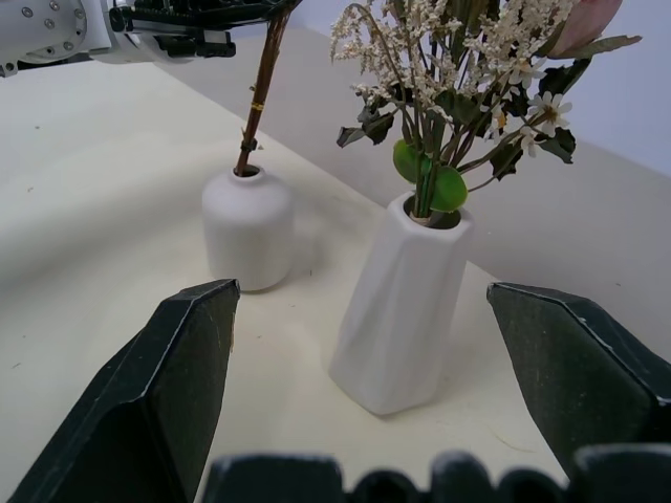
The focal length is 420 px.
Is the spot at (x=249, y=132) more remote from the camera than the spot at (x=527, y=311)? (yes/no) yes
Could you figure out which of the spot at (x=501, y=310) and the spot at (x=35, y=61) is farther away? spot at (x=35, y=61)
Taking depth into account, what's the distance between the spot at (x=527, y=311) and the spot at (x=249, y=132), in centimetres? 23.6
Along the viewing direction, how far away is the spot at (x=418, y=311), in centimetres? 22.7
